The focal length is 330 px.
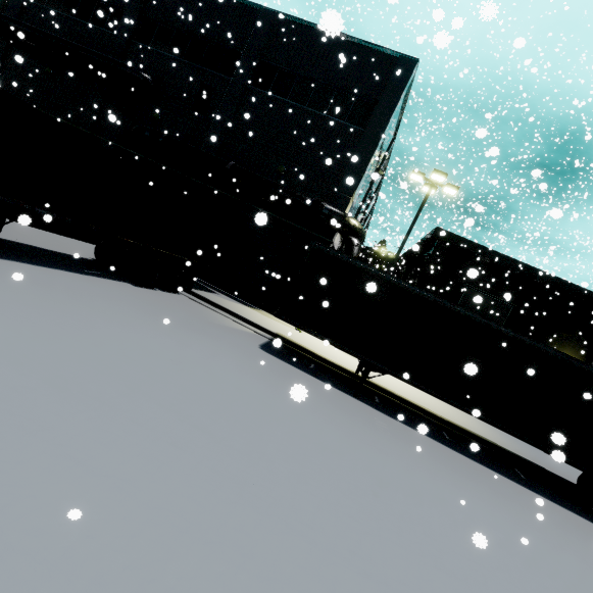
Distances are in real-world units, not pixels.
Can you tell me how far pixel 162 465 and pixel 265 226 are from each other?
51.7 feet

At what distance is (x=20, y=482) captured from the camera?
2.84m

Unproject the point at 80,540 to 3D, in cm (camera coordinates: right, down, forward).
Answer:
(-176, 199, 260)

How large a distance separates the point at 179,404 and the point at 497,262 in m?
26.5

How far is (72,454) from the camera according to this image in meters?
3.36

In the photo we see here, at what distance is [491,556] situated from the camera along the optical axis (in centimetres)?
524

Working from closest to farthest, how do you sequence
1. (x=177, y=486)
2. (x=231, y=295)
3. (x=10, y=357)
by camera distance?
(x=177, y=486)
(x=10, y=357)
(x=231, y=295)

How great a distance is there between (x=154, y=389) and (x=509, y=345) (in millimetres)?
9780

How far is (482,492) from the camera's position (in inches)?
305

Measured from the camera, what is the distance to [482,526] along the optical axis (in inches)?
241

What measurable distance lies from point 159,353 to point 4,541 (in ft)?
15.1

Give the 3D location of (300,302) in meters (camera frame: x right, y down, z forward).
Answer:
(0.13, 0.22, 10.78)

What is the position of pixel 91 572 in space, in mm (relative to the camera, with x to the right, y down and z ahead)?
(-1562, 2100, 2431)

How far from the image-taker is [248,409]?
625 cm

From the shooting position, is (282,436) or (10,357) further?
(282,436)

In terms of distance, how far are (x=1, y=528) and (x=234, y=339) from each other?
8.18 m

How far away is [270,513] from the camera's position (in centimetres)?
389

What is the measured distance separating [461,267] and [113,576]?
28184 mm

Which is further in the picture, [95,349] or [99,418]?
[95,349]

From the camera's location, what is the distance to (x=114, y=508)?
302 centimetres

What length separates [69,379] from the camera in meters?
4.57

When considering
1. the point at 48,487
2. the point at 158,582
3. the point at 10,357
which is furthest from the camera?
the point at 10,357

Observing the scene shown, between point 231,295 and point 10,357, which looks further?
point 231,295
